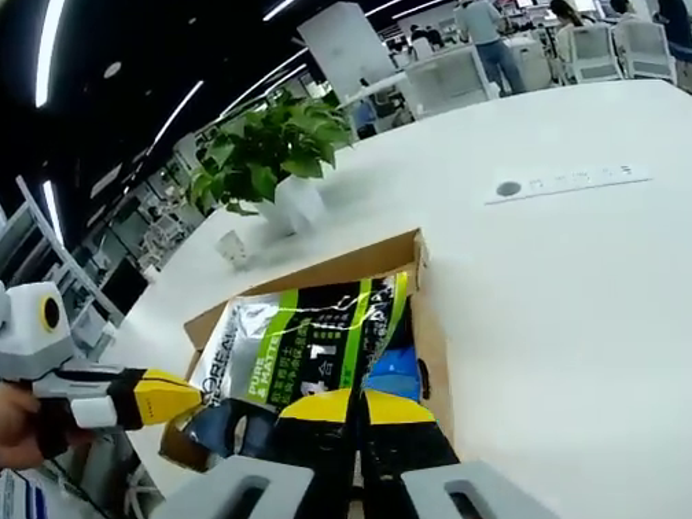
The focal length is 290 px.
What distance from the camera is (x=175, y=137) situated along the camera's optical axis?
5000 millimetres

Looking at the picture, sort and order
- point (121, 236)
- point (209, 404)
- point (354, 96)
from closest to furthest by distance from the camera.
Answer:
point (209, 404), point (354, 96), point (121, 236)

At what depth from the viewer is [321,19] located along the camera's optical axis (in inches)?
156.47

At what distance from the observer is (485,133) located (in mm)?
588

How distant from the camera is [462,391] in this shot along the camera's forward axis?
0.730ft

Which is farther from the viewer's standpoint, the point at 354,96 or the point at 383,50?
the point at 383,50

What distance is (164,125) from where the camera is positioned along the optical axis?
14.726 ft

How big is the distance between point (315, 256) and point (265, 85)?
19.247ft

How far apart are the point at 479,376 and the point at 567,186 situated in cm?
31.2

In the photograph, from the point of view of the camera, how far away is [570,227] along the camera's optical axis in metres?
0.28

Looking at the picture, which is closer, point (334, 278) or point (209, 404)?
point (209, 404)

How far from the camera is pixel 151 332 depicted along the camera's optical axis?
2.454 feet

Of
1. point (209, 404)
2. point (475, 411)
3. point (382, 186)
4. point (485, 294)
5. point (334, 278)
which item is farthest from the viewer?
point (382, 186)

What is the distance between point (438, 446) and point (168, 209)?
237.75 inches

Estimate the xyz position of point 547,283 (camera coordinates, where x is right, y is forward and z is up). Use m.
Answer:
(0.208, 0.249, -0.026)

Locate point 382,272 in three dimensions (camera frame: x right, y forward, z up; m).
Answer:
(0.049, 0.386, -0.018)

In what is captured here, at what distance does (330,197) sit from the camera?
75.3 cm

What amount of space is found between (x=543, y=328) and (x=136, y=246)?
21.784 ft

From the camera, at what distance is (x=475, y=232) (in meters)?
0.37

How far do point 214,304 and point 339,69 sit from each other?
527.9cm

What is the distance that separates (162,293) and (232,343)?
42.14 inches

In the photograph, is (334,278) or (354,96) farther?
(354,96)

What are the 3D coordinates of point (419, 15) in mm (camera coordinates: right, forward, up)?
(1442, 4215, 4960)
